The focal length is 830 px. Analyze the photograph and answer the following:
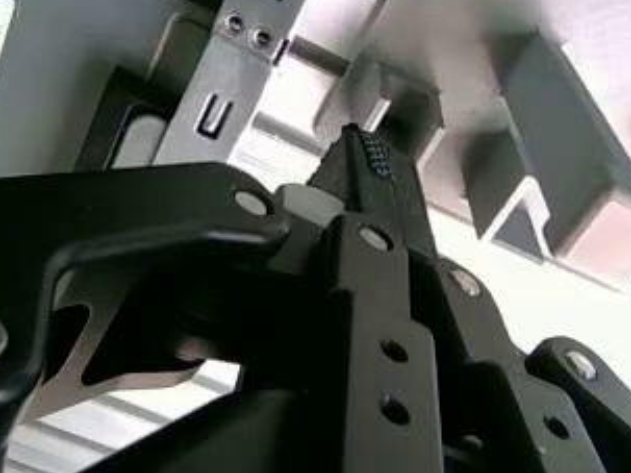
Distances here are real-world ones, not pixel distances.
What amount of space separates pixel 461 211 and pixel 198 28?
0.747ft

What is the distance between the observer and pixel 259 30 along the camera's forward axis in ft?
0.597

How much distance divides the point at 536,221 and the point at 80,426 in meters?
0.278

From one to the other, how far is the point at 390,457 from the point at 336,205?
0.209 feet

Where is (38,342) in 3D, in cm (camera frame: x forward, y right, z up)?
(7.9, -2.7, -1.0)

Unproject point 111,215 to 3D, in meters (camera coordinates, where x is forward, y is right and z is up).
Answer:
(0.100, -0.025, 0.003)

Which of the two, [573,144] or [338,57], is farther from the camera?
[338,57]

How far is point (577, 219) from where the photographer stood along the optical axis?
237 millimetres

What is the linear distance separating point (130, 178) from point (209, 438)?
4.2 cm

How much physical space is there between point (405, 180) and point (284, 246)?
0.042 meters

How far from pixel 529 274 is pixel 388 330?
0.335 meters

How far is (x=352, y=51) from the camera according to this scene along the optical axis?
36.0cm

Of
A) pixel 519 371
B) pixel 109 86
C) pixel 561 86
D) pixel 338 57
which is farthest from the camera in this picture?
pixel 338 57

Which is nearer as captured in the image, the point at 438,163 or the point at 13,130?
the point at 13,130

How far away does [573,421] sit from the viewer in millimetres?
100

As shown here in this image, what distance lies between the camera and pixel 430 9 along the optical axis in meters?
0.344

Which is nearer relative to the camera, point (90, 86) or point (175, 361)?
point (175, 361)

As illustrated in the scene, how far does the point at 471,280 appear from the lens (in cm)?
13.1

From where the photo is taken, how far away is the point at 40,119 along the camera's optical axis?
0.209m

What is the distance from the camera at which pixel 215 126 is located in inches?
7.67

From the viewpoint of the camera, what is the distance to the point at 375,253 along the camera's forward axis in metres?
0.119

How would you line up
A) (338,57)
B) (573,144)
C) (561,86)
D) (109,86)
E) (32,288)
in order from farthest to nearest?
(338,57) → (561,86) → (573,144) → (109,86) → (32,288)

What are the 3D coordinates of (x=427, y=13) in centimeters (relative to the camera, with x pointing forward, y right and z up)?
(34.5, 4.7, 9.3)
